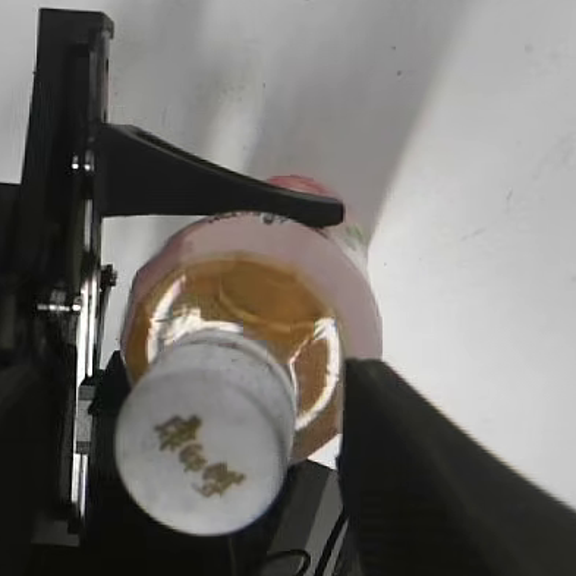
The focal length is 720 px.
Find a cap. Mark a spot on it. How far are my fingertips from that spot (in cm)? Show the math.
Where the fingertips would meet: at (192, 417), depth ~ 12.1 cm
Cap: at (205, 437), depth ~ 11.1 cm
Forward = object depth - fingertip depth = 11.1 - 12.1 = -1.0 cm
Right of the fingertips ~ 0.2 cm
Down from the fingertips ~ 0.1 cm
Total distance = sqrt(forward**2 + right**2 + down**2) = sqrt((-1.0)**2 + 0.2**2 + 0.1**2) = 1.0 cm
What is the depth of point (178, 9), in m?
0.296
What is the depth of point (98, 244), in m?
0.206
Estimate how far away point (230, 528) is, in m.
0.113
